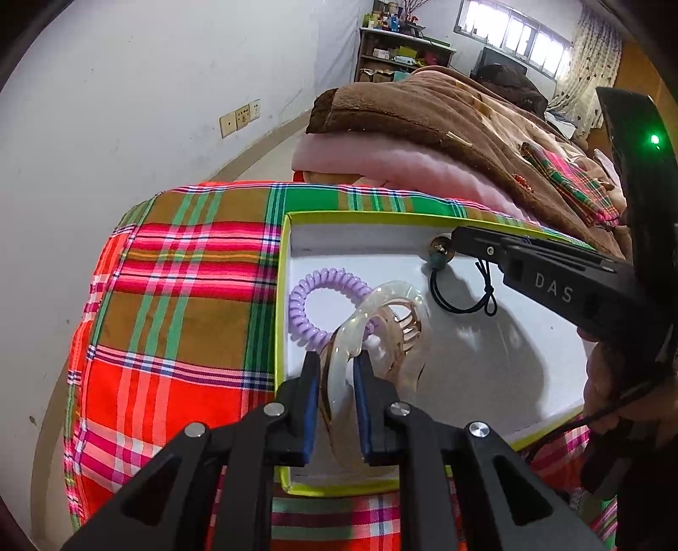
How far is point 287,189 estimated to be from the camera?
20.7cm

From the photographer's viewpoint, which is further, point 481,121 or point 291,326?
point 481,121

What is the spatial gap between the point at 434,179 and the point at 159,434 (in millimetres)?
385

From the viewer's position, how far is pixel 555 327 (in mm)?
164

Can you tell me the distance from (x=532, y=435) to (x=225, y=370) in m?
0.189

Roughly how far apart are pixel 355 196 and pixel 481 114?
0.556m

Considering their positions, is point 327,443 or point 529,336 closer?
point 327,443

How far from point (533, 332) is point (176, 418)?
0.250 metres

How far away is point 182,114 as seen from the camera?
1.914ft

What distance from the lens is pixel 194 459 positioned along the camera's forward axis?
0.166ft

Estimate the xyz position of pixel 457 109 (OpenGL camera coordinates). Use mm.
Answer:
(251, 372, -391)

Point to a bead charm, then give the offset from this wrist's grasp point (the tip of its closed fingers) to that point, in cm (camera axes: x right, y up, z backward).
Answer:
(461,292), offset (9.2, 3.4, -4.2)

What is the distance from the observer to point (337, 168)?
14.08 inches

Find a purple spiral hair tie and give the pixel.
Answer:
(315, 305)

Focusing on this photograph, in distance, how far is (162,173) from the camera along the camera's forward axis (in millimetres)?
637

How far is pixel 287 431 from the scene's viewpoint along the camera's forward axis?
0.071m

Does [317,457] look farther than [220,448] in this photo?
Yes

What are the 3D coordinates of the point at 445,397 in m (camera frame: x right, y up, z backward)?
(0.065, -0.062, -0.133)

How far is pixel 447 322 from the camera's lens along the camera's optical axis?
0.159 m
